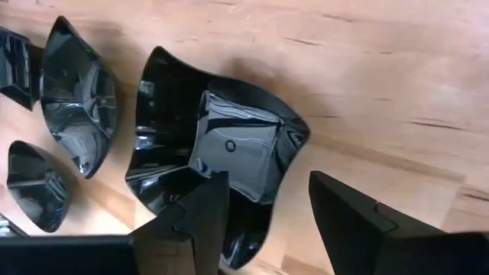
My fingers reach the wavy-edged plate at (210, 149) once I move 1.2 inches left, 0.3 inches up and 0.6 inches forward.
